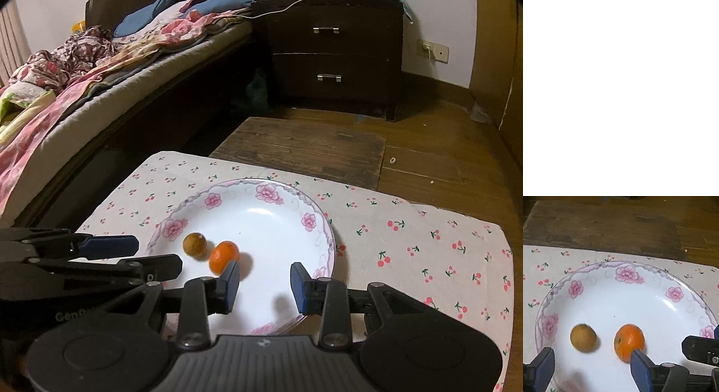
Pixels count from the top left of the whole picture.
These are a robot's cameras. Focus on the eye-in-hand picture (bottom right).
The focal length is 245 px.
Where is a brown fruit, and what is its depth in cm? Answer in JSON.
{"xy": [583, 338], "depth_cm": 22.8}
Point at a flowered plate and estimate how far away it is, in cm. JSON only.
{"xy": [627, 286], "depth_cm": 28.9}
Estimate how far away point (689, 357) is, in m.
0.18
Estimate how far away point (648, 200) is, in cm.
104.2
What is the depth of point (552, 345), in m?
0.22
